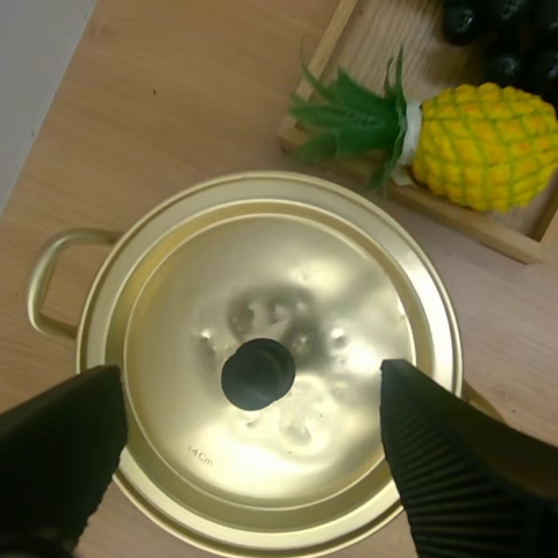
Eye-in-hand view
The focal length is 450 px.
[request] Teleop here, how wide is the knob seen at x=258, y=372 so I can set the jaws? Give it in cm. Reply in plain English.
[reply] The knob seen at x=258, y=372 has a width of 3.2 centimetres.
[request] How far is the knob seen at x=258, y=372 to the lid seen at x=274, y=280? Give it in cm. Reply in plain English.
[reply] The lid seen at x=274, y=280 lies at a distance from the knob seen at x=258, y=372 of about 4.4 centimetres.
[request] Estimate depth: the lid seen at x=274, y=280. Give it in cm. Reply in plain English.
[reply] In this image, the depth of the lid seen at x=274, y=280 is roughly 19.9 centimetres.
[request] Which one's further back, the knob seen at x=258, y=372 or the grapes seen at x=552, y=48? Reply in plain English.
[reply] Given the knob seen at x=258, y=372 and the grapes seen at x=552, y=48, the farther one from the lens is the grapes.
